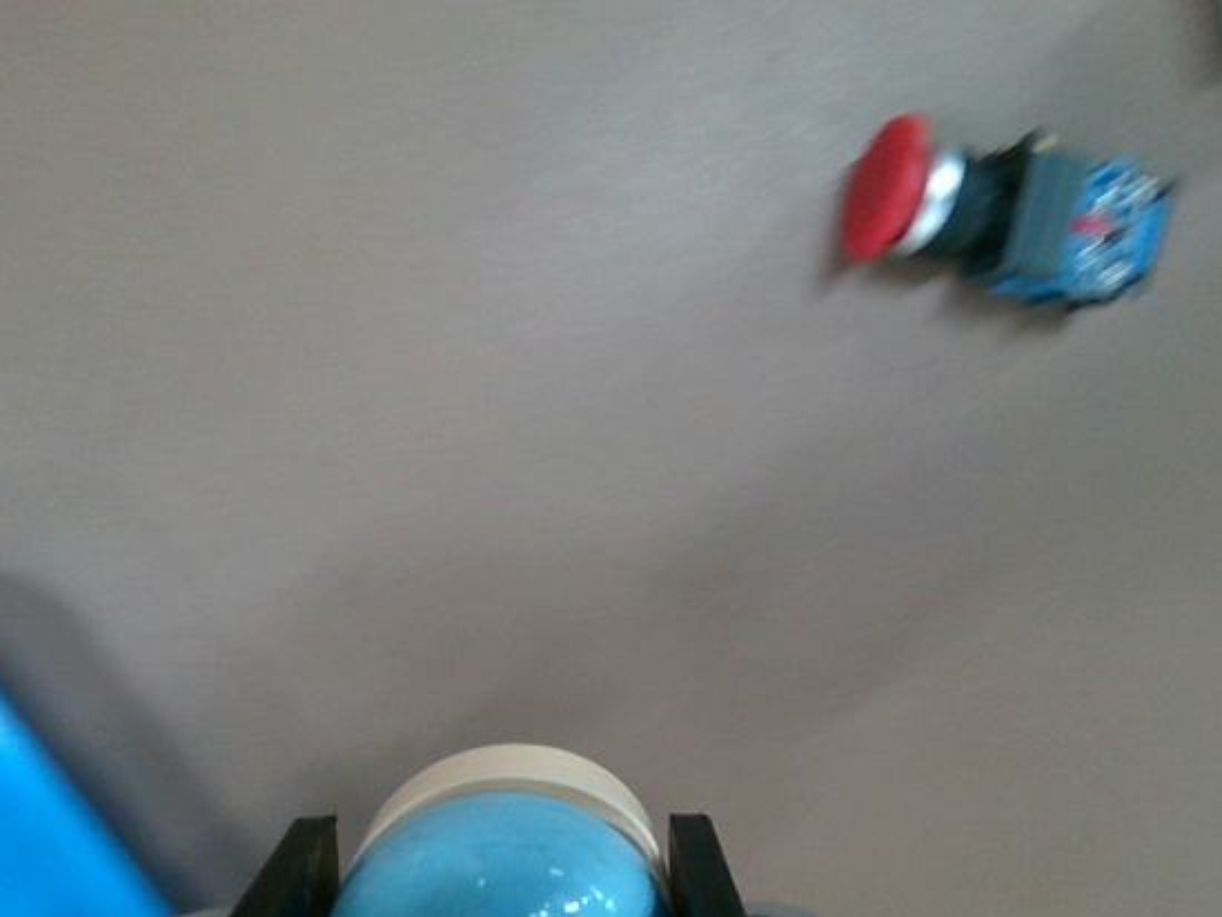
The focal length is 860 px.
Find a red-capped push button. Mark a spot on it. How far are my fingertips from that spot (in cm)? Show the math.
Where the fingertips would meet: at (500, 851), depth ≈ 16.4 cm
Red-capped push button: at (998, 201), depth ≈ 23.2 cm
Ahead = object depth - fingertip depth = 23.2 - 16.4 = 6.8 cm
Right of the fingertips ≈ 13.1 cm
Down from the fingertips ≈ -15.1 cm
Total distance = √(ahead² + right² + down²) = √(6.8² + 13.1² + (-15.1)²) = 21.1 cm
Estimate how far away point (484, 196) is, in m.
0.256
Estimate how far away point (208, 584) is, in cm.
27.1
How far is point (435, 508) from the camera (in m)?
0.268
